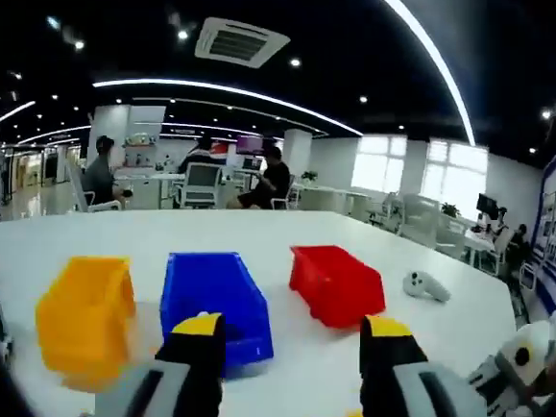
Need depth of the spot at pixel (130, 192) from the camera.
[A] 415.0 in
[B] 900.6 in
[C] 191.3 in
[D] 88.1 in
D
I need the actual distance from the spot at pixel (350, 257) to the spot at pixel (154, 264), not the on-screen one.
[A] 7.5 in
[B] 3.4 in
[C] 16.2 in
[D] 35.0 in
C
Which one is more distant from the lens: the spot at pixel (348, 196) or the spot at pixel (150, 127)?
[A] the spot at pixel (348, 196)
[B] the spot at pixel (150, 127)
A
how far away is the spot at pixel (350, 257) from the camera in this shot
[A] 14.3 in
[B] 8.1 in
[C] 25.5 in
A
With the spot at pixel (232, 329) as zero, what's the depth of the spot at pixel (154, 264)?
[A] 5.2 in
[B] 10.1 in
A
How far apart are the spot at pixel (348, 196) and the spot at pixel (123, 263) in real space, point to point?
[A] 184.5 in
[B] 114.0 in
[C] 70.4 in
A
